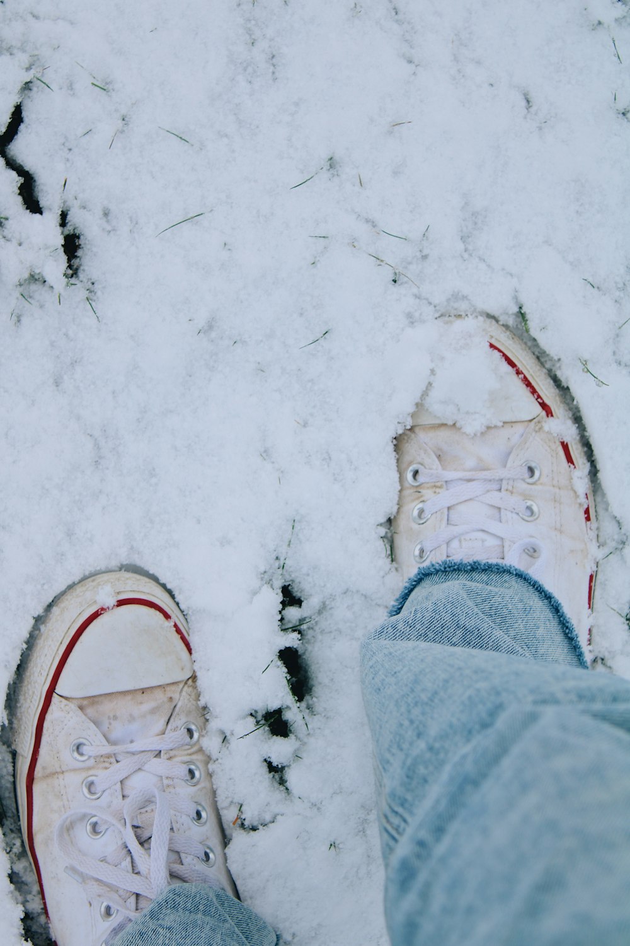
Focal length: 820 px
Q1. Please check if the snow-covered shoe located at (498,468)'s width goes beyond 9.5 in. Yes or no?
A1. no

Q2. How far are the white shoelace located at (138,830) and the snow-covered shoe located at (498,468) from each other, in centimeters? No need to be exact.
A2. Best guess: 27 cm.

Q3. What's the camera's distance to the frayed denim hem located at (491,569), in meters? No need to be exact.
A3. It's roughly 0.39 m from the lens.

